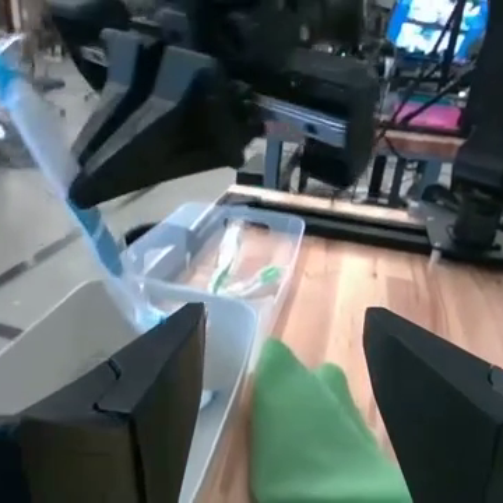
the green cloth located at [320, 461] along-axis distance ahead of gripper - 14 centimetres
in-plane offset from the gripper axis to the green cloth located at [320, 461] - 4 centimetres right, 18 centimetres down
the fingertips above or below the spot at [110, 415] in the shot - above
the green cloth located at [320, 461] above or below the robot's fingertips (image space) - below
